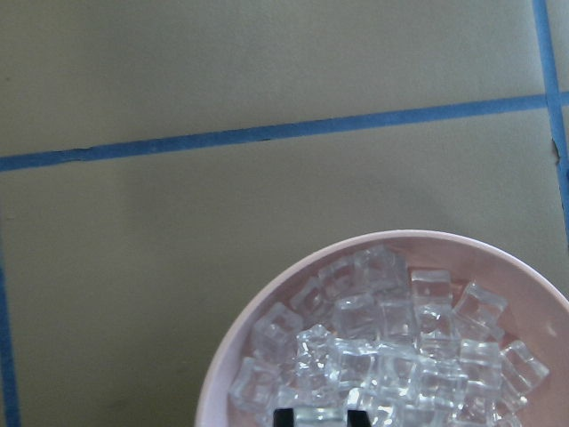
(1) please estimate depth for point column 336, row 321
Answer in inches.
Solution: 9.4in
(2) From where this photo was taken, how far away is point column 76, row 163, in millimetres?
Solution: 284mm
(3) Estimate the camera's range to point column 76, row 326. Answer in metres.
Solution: 0.280m
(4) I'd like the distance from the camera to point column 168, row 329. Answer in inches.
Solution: 11.1in
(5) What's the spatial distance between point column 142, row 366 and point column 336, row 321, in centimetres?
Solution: 14.1cm
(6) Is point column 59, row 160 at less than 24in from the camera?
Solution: Yes
